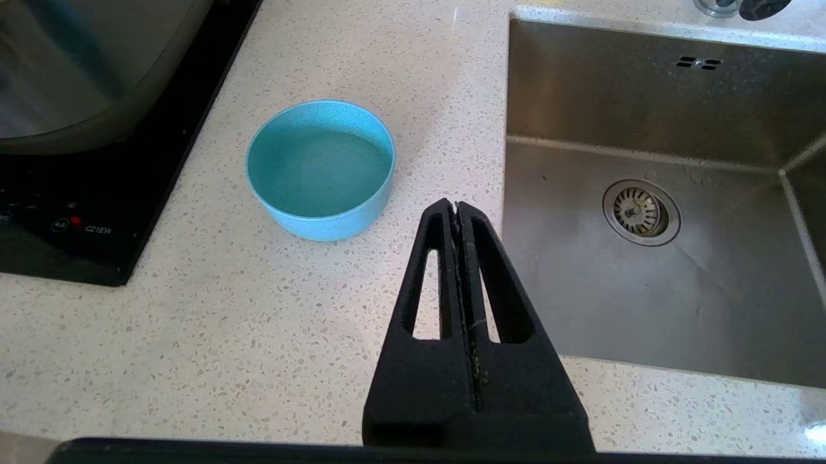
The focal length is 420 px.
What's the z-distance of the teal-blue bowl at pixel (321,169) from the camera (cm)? The teal-blue bowl at pixel (321,169) lies at roughly 37.9 centimeters from the camera.
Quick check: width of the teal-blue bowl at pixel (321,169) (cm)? For the teal-blue bowl at pixel (321,169), the width is 12.4 centimeters.
